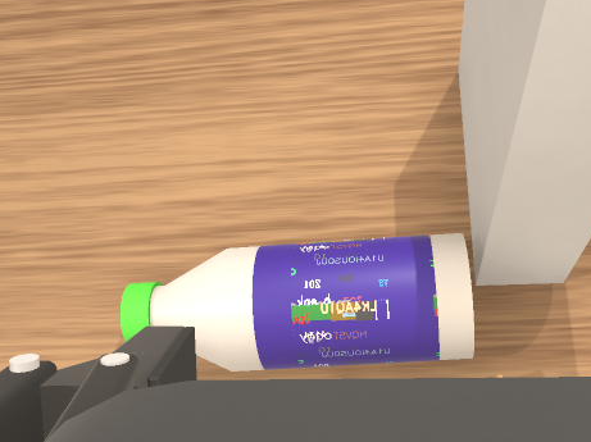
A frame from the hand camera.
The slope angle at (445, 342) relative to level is 61°.
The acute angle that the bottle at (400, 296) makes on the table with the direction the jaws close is 2°.
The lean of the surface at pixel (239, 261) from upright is 59°.
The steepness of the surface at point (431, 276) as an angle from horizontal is 2°.
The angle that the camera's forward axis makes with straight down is 24°.
